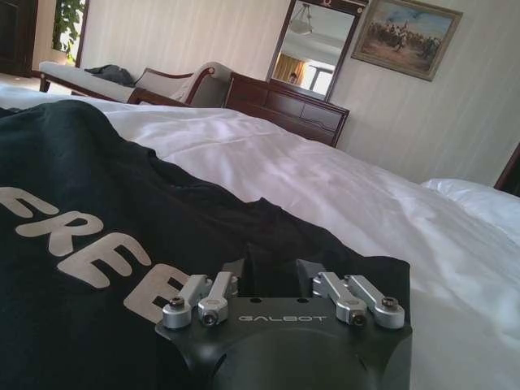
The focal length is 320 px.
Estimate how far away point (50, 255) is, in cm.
17.9
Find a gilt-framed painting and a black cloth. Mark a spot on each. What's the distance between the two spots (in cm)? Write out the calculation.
Gilt-framed painting: pixel (407, 34), depth ≈ 302.1 cm
Black cloth: pixel (71, 336), depth ≈ 14.1 cm
Offset across the image ≈ 221.6 cm
Depth offset = 302.1 − 14.1 = 288.0 cm
Total distance = √(offset across the image² + depth offset²) = √(221.6² + 288.0²) = 363.4 cm
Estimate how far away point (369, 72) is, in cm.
317.6
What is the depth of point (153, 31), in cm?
362.9
